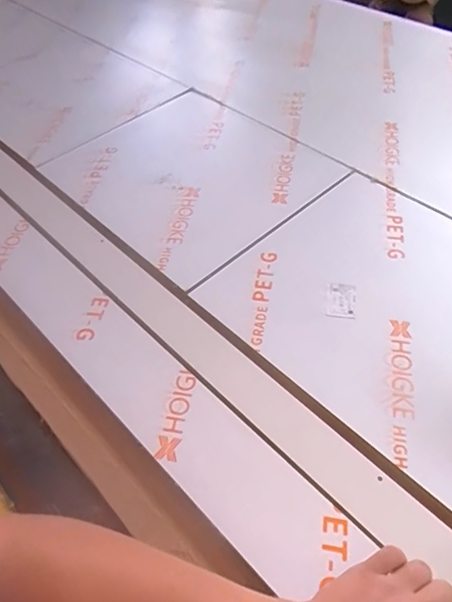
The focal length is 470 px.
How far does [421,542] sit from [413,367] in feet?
0.65

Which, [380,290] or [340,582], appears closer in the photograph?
[340,582]

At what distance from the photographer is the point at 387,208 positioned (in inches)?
29.71

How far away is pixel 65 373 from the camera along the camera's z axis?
60.7 cm

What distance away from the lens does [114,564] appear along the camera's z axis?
29.8cm

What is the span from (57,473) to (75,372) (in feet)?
0.39

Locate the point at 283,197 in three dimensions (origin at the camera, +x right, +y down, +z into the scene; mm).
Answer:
(96, -174, 792)

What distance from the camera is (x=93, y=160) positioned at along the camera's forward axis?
882 mm

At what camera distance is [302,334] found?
24.13 inches

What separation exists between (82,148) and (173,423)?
0.61 metres

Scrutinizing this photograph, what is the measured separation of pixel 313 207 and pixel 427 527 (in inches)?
19.29

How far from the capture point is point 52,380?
1.989 ft

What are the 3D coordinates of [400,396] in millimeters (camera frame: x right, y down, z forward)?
(204, 112, 551)

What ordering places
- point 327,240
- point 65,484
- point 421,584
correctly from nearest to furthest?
point 421,584 → point 65,484 → point 327,240

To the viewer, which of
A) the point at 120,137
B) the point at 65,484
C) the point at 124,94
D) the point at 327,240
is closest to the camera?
the point at 65,484

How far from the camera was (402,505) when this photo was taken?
475mm

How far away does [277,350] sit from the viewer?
0.60 m

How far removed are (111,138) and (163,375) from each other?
0.56 metres

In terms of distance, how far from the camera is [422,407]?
54.3 cm

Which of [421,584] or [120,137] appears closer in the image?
[421,584]

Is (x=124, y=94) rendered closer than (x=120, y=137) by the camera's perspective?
No

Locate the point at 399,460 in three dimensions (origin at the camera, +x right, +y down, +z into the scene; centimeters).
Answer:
(18.4, 17.1, 50.3)

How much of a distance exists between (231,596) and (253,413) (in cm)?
25.4
